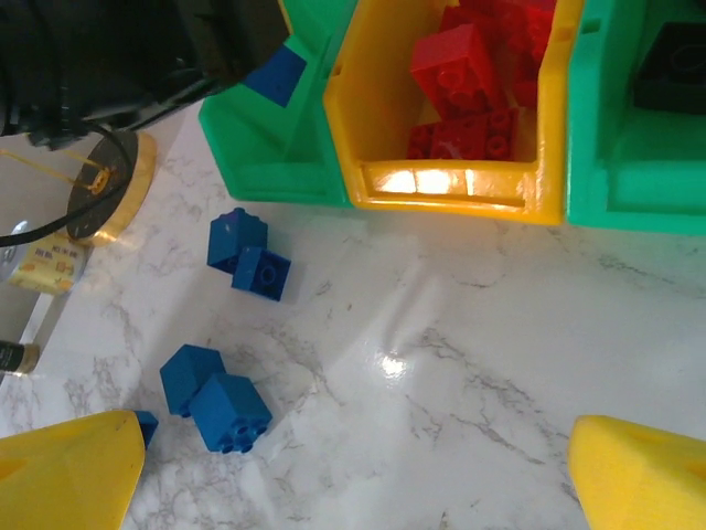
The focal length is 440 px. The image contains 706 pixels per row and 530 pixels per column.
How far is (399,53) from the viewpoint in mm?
262

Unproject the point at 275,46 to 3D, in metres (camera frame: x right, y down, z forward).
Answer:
(-0.036, -0.104, 0.203)

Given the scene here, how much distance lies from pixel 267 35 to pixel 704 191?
0.189 metres

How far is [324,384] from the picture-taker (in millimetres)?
272

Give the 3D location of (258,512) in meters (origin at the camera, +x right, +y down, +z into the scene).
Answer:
(-0.059, 0.153, 0.270)

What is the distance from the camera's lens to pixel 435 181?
222mm

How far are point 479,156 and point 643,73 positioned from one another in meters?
0.080

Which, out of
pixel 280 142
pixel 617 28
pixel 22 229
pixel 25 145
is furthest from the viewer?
pixel 25 145

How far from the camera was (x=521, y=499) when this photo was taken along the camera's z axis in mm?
194

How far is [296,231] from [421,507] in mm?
202

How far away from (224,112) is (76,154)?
42.6 cm

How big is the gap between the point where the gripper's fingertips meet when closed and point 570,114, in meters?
0.146

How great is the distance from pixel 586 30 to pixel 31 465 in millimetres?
204

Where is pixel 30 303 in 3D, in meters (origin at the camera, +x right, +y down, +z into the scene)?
(-0.451, 0.048, 0.601)

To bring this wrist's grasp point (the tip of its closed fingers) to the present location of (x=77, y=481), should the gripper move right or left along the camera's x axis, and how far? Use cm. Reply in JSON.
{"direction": "left", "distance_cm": 4.8}

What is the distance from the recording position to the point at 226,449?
270 mm

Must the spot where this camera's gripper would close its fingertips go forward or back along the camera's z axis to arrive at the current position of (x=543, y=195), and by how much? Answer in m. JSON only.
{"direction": "forward", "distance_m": 0.097}

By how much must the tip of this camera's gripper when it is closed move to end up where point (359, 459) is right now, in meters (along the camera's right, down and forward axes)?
(0.003, 0.072, 0.151)

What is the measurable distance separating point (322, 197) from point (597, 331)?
0.170 meters

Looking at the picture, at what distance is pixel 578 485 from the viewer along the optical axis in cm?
9.0

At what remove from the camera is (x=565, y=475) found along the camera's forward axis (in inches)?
7.40

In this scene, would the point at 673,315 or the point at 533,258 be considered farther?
the point at 533,258

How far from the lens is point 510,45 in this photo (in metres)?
0.229

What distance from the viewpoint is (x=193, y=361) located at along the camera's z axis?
0.305 metres

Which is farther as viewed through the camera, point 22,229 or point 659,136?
point 22,229

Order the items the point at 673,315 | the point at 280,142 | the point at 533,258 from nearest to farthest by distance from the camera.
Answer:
the point at 673,315, the point at 533,258, the point at 280,142

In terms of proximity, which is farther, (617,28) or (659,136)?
(659,136)
